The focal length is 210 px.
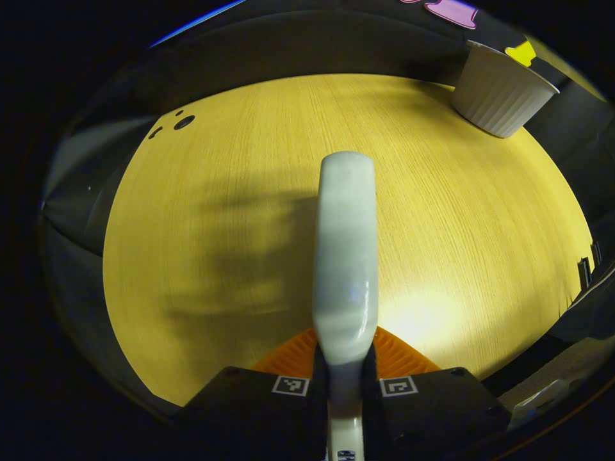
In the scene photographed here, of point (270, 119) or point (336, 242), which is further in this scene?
point (270, 119)

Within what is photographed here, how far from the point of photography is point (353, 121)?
0.26 meters

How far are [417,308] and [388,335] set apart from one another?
74mm

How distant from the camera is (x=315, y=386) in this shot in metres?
0.07

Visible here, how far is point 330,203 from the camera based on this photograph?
0.11 m

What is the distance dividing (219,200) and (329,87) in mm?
322

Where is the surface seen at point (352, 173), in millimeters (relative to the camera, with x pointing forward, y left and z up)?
(118, -27, 40)

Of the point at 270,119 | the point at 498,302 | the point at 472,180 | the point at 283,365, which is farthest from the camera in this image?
the point at 270,119

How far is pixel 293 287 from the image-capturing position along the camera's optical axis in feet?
0.59

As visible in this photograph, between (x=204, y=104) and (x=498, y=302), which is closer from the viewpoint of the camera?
(x=498, y=302)

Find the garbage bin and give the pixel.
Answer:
[500,93]

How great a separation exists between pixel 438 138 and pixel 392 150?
9.7 centimetres

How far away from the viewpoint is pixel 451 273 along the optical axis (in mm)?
165

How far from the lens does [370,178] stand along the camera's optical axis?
119 mm

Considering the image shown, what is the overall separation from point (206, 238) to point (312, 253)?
0.390ft

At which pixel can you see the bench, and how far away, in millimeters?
(477,211), 185 millimeters

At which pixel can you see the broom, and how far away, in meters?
(346,256), 0.102 meters

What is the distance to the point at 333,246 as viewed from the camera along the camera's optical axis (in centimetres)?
10.6

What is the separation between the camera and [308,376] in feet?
0.24

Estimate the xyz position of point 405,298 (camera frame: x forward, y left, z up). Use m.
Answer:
(0.163, -0.088, -0.072)
